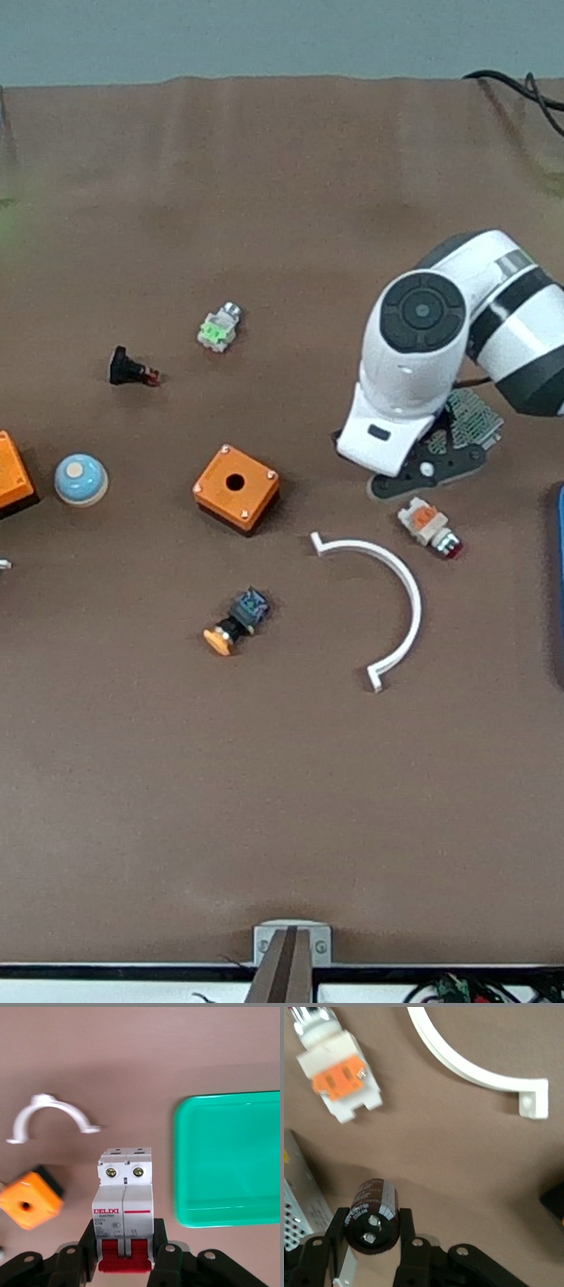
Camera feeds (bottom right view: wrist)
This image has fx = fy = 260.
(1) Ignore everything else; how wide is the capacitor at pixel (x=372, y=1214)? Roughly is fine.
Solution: approx. 0.03m
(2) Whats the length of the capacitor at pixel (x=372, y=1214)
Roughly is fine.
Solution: approx. 0.05m
